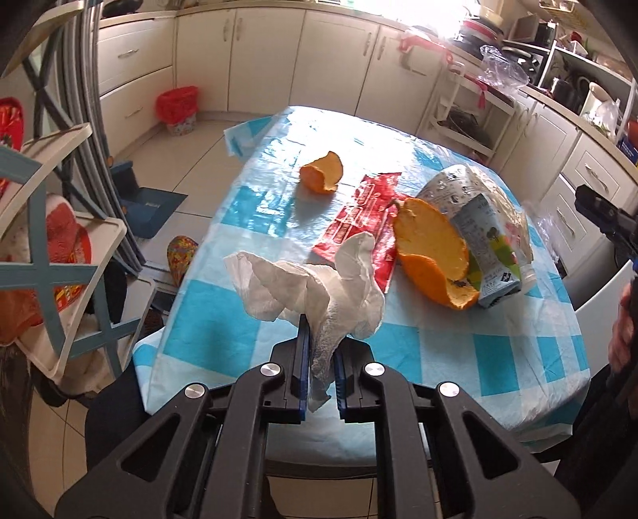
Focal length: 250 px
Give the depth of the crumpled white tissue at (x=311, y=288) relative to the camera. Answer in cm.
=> Its depth is about 11.6 centimeters.
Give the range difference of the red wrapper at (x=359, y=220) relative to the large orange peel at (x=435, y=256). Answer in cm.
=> Around 3.2 centimeters deeper.
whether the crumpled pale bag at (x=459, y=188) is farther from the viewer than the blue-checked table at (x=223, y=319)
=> yes
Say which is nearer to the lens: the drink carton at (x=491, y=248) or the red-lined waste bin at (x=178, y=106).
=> The drink carton sits closer.
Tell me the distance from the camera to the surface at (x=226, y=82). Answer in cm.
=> I'd say 104.3 centimeters.
